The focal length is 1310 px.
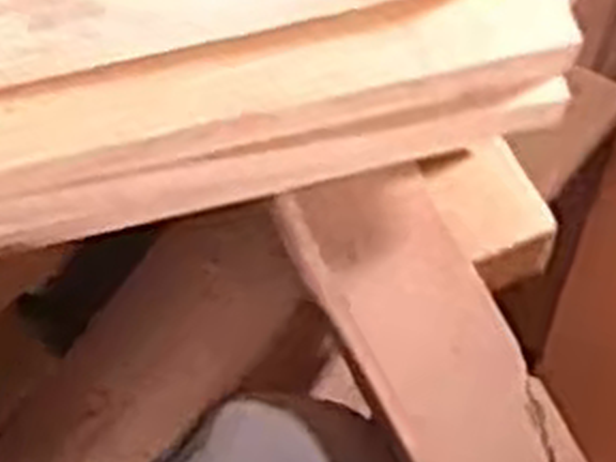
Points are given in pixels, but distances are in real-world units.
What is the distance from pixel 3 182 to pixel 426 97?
199 millimetres

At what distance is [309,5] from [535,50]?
0.106 metres

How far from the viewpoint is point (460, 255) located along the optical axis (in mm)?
673

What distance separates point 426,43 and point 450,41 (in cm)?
1.1

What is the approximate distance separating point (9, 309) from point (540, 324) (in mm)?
335

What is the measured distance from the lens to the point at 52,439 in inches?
29.42

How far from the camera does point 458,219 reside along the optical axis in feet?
2.302

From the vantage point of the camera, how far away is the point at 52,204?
61.4cm

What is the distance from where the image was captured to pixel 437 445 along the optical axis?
0.647 metres

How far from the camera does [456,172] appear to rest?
0.713 m

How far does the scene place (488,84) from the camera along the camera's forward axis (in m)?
0.618

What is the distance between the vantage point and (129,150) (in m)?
0.598

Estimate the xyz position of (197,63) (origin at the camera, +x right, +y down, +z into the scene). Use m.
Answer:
(-0.051, -0.077, 0.602)

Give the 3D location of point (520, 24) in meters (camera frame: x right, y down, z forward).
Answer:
(0.098, -0.095, 0.616)

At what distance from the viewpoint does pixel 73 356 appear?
30.64 inches

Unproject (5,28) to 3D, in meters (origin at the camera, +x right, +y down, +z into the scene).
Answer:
(-0.136, -0.091, 0.587)

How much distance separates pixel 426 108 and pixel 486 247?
4.10 inches

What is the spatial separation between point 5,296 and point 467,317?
0.964 feet
